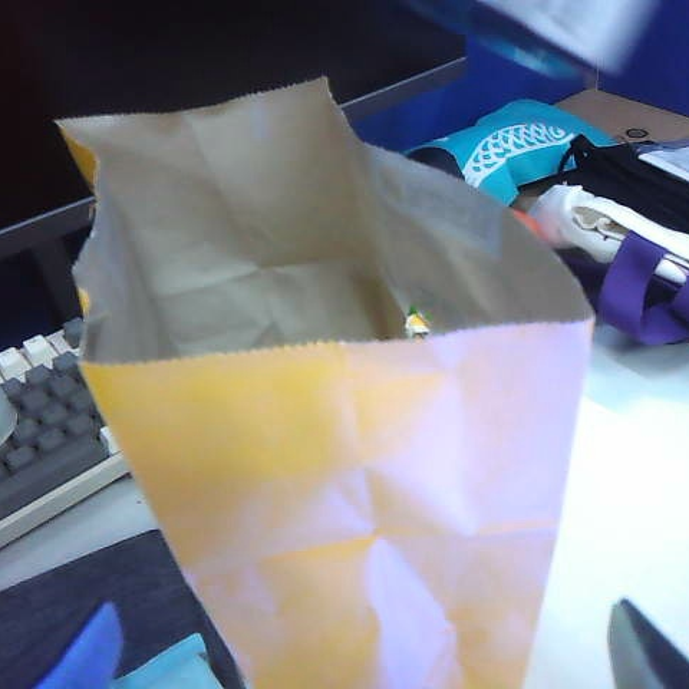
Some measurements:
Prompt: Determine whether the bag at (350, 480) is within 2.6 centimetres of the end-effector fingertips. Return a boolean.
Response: false

